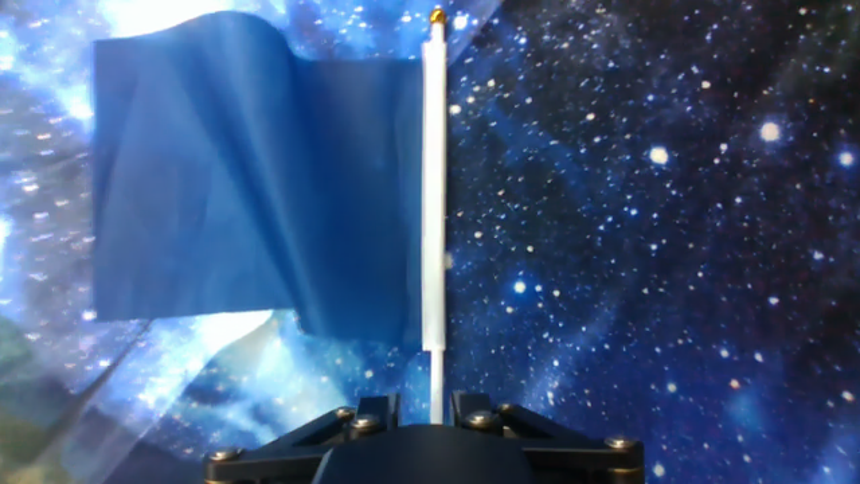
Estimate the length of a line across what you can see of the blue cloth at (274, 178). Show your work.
Real size ≈ 15.5 cm
Endpoints: (94, 176), (419, 180)
Apparent size = √((419 − 94)² + (180 − 176)²) = 325 px
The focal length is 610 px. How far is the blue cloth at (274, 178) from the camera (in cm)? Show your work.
Depth = focal length × real size / apparent size = 610 × 15.5 / 325 = 29.1 cm
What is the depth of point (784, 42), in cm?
29.0
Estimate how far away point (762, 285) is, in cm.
28.1
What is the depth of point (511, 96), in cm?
29.1
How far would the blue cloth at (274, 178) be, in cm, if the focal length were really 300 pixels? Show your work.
Depth = focal length × real size / apparent size = 300 × 15.5 / 325 = 14.3 cm
